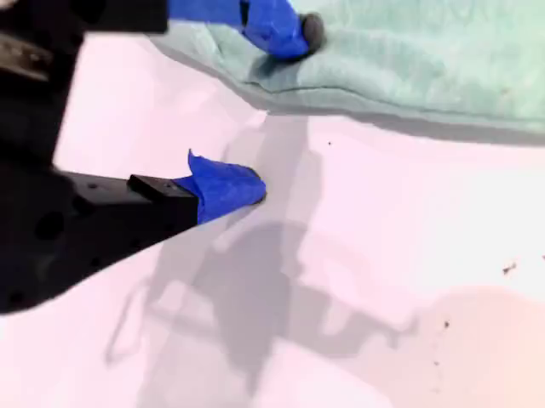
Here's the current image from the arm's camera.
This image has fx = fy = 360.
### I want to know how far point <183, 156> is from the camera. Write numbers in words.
Eight inches

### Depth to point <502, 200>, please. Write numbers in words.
Five inches

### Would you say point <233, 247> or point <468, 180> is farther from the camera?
Point <233, 247>

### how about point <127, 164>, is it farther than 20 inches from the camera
Nope

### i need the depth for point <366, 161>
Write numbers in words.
Six inches

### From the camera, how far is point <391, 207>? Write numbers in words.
Five inches

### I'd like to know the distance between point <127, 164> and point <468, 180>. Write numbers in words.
Seven inches

